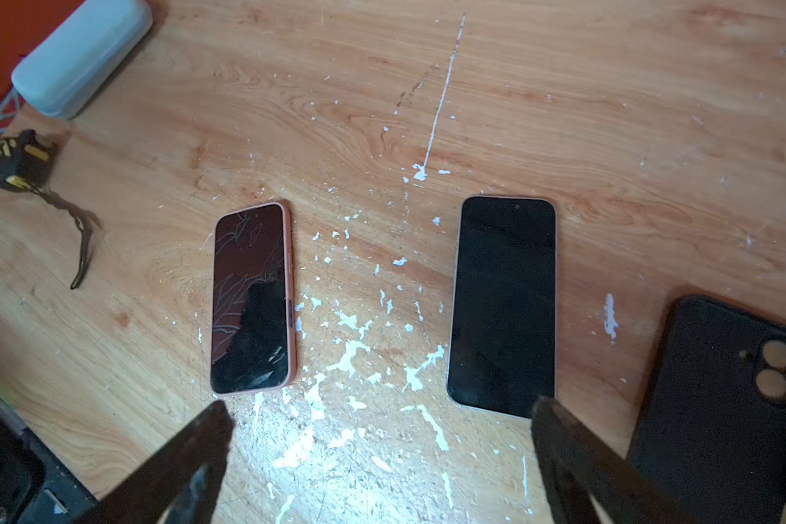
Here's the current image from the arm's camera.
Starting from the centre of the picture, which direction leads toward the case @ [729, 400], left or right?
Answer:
right
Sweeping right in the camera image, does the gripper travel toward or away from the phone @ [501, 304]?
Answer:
toward
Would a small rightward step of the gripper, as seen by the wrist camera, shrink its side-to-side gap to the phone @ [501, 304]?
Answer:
yes
